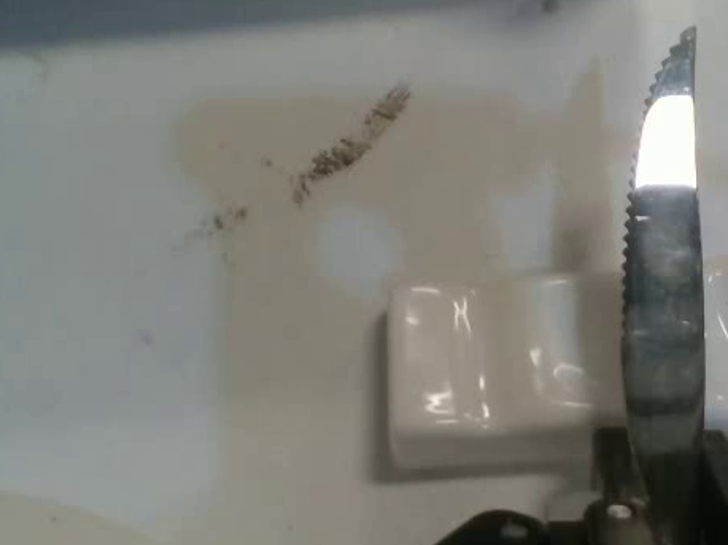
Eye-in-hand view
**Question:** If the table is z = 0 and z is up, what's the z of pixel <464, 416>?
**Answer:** It's 0.7 inches up.

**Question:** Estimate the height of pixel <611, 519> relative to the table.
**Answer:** Its height is 3.4 inches.

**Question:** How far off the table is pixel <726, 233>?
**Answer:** Its height is 0.0 inches.

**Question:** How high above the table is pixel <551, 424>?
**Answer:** Its height is 0.7 inches.

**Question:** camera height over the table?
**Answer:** The camera is at 8.7 inches.

